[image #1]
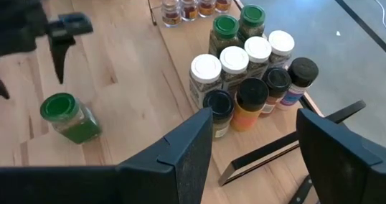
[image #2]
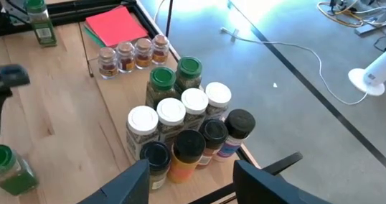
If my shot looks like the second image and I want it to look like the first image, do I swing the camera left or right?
left
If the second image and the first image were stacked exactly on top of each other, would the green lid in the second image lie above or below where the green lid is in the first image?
below
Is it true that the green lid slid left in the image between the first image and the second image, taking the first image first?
yes
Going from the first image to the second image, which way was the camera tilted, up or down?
up
